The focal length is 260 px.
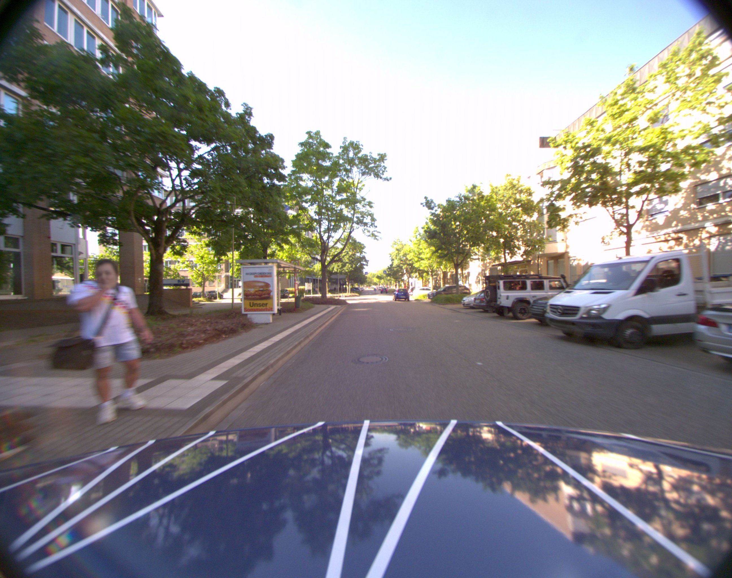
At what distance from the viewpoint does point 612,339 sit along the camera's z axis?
611 cm

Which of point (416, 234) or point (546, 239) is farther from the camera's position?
point (416, 234)

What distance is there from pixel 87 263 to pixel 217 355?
25.6 metres

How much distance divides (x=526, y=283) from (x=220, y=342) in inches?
475

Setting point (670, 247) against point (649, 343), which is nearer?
point (649, 343)

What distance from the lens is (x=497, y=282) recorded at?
11884 millimetres

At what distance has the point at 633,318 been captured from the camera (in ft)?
19.6

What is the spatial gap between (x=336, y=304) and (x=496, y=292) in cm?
1345

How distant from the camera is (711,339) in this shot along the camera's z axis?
14.7 feet

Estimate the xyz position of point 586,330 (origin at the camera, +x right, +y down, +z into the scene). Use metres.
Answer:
(5.40, 0.94, 6.32)

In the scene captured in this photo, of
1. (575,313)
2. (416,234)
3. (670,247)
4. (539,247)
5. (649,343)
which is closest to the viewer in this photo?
(575,313)

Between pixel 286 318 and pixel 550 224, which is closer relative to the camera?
pixel 286 318

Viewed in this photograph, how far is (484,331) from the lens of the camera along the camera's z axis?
9.46m

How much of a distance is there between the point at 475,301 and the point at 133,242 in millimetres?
23636

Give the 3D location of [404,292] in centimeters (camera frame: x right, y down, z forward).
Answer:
(392, 10, 2744)

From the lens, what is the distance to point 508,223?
2337 centimetres

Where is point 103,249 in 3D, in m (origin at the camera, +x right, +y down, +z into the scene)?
(-13.27, -2.15, 12.91)

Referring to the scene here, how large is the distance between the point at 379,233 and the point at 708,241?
21.9m

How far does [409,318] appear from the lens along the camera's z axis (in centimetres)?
1356

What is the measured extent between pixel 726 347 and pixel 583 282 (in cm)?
365

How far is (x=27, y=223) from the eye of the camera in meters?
12.8

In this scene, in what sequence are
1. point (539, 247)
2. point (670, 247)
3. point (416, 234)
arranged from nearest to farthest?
point (670, 247), point (539, 247), point (416, 234)

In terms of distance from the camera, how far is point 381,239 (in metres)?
27.5
